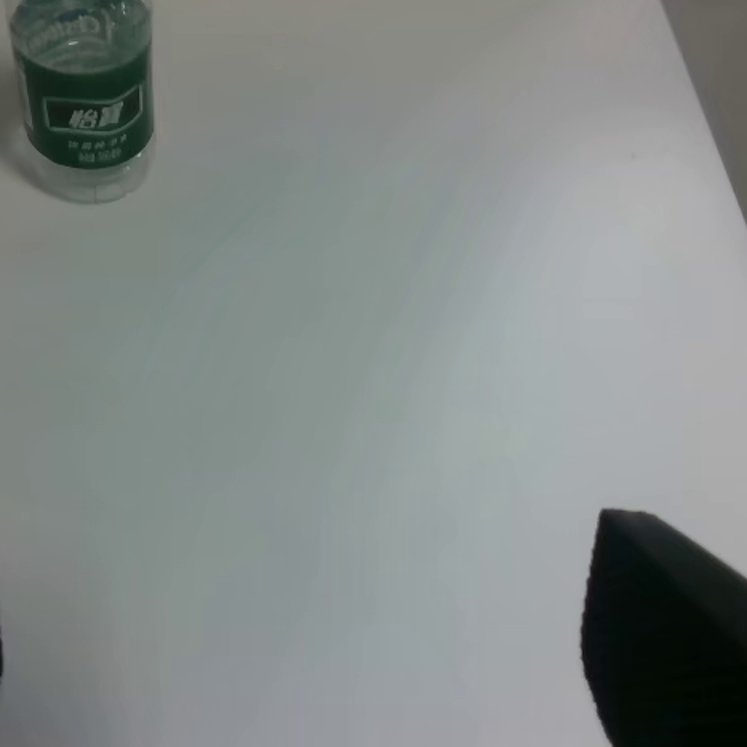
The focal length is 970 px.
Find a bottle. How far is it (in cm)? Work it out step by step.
Position in the image: (79, 32)
Endpoints: (19, 92), (151, 90)
Span in pixels = sqrt((151 - 19)**2 + (92 - 90)**2) = 132 px
Actual span ~ 5.5 cm
Distance from the camera = focal length * actual span / span in pixels = 970 * 5.5 / 132 = 40.4 cm
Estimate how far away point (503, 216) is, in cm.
47.7
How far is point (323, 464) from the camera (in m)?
0.39
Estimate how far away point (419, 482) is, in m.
0.38
